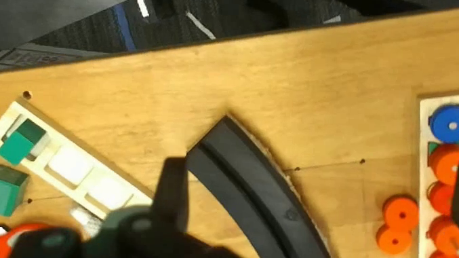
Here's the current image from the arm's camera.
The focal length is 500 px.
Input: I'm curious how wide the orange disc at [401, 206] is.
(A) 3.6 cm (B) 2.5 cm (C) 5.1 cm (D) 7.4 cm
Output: A
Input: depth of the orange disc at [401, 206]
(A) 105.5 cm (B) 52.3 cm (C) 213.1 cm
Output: B
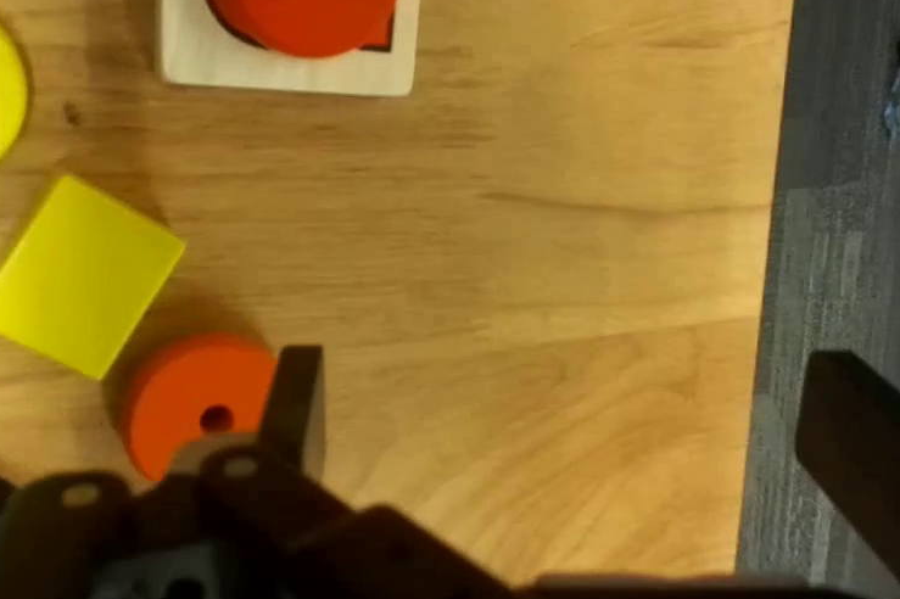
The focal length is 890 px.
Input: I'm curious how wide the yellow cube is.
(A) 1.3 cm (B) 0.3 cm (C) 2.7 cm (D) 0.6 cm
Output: C
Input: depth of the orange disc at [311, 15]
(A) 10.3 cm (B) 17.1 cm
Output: B
